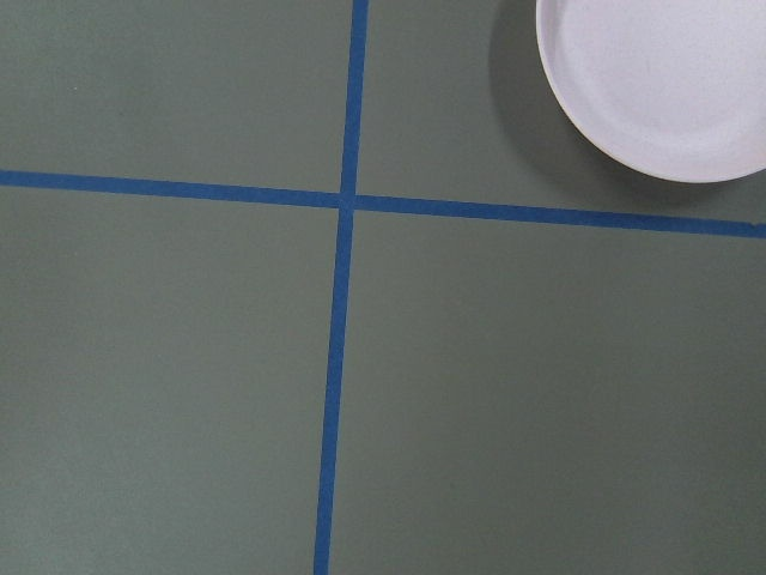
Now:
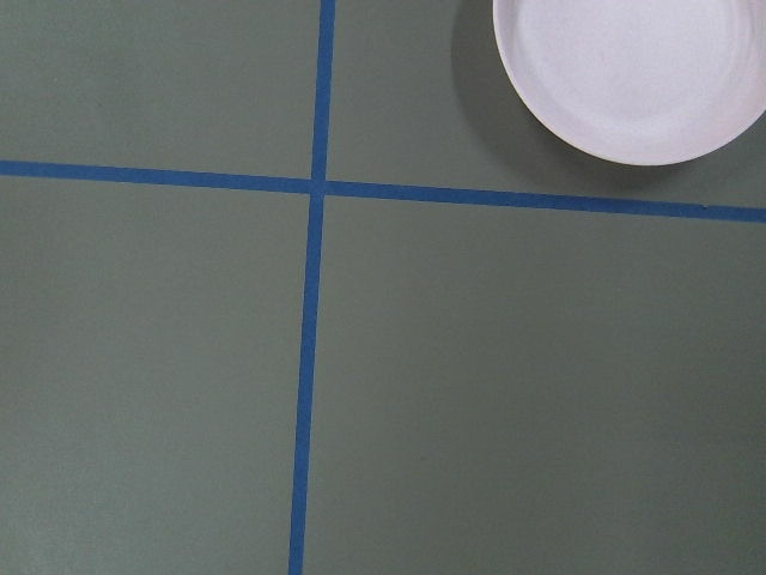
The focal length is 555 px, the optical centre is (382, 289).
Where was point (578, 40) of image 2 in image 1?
[623, 48]
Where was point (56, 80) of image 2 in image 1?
[77, 88]
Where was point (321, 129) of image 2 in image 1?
[351, 141]
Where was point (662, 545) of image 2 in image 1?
out of view
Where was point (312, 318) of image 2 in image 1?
[340, 337]
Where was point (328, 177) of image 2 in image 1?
[358, 191]
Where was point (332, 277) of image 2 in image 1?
[361, 295]
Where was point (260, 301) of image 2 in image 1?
[286, 319]
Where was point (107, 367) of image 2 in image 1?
[128, 385]
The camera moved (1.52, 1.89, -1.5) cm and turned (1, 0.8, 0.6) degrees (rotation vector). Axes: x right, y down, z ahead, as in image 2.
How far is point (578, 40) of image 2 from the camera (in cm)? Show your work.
Same point in image 1: (623, 48)
Lens distortion: small
With the camera's turn undone = (623, 48) rotated by (-1, -0.8, -0.6) degrees = (610, 58)
Disparity in x = 610 − 578 = 32 px
Pixels from centre = 610 − 382 = 228 px
Depth = (focal length × move right − pixels from centre × move ahead) / disparity = (555 × 1.52 − 228 × (-1.5)) / 32 = (843.6 − (-342)) / 32 = 1185.6 / 32 = 37.0 cm
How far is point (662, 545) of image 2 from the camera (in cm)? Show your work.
Same point in image 1: out of view, so can't triangulate
Depth by eye ≈ 39.0 cm
